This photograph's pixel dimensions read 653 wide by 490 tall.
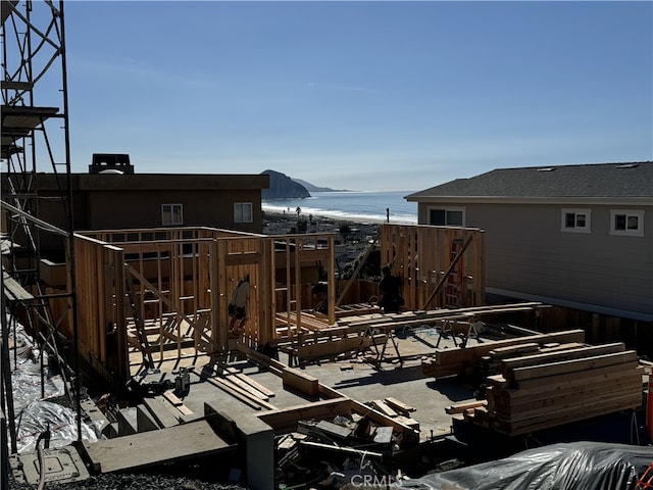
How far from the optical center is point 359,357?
13.7 m

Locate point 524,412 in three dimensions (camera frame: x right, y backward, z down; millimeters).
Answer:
(2899, -9281, 2452)

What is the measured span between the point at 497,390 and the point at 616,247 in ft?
28.1

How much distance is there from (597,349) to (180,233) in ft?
38.6

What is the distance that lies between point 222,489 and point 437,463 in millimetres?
4257

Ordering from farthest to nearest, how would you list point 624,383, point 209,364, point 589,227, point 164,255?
point 164,255, point 589,227, point 209,364, point 624,383

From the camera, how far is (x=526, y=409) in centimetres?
933

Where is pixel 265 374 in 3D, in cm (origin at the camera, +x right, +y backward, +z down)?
(-120, -1255, 255)

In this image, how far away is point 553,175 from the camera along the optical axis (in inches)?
794

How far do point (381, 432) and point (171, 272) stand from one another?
8.60 m

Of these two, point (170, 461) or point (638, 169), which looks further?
point (638, 169)

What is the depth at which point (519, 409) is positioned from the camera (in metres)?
9.25

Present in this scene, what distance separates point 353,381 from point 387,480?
13.8 ft

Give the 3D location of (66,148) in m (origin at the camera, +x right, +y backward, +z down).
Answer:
(-3.82, -9.34, -1.42)

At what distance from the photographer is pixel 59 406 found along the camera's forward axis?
10203 millimetres

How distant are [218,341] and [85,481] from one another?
7884 mm

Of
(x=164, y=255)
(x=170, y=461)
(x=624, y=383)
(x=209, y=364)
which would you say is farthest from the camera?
(x=164, y=255)

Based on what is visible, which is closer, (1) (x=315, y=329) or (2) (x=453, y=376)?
(2) (x=453, y=376)

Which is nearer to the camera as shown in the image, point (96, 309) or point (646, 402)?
point (646, 402)

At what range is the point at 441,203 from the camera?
21.3 metres

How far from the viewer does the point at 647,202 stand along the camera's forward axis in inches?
596

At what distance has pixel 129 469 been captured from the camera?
595 cm

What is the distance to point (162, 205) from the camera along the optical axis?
81.7ft
